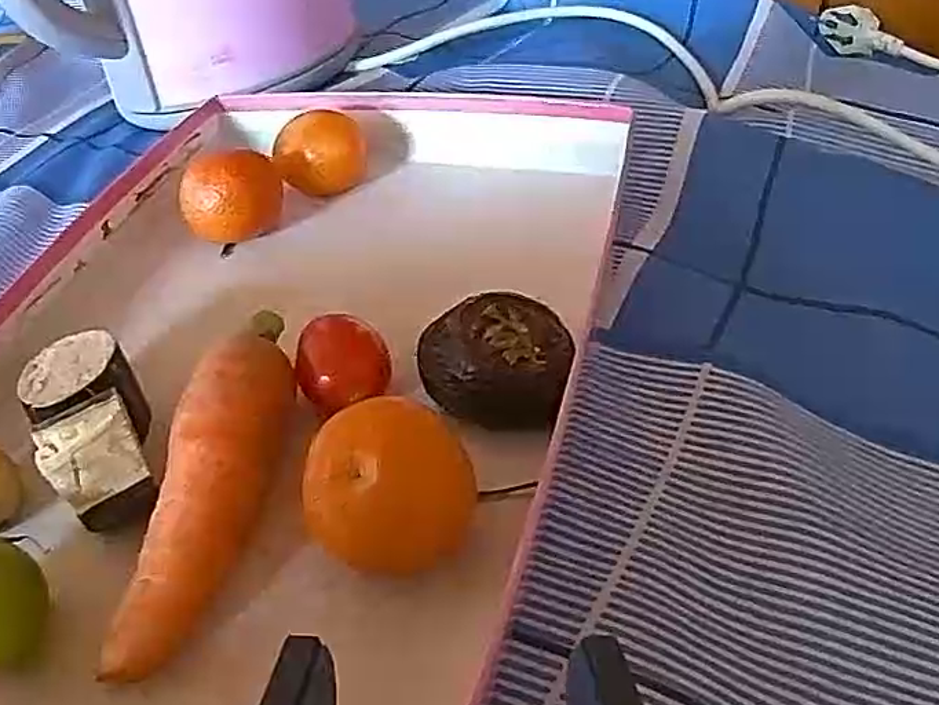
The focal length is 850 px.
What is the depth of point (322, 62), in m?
0.399
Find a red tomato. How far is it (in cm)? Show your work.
Position in the image: (340, 369)
Edges: (297, 377), (383, 341)
Size in pixels = sqrt((383 - 297)**2 + (377 - 341)**2) = 93 px
Real size ~ 2.5 cm
Depth = focal length * real size / size in pixels = 850 * 2.5 / 93 = 22.8 cm
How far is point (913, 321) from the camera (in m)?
0.256
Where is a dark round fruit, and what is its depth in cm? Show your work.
Position in the image: (493, 362)
Edges: (421, 335), (566, 381)
Size in pixels = sqrt((566 - 421)**2 + (381 - 335)**2) = 152 px
Real size ~ 4.2 cm
Depth = focal length * real size / size in pixels = 850 * 4.2 / 152 = 23.5 cm
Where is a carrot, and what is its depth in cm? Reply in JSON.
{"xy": [233, 412], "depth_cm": 20.7}
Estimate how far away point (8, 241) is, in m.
0.337
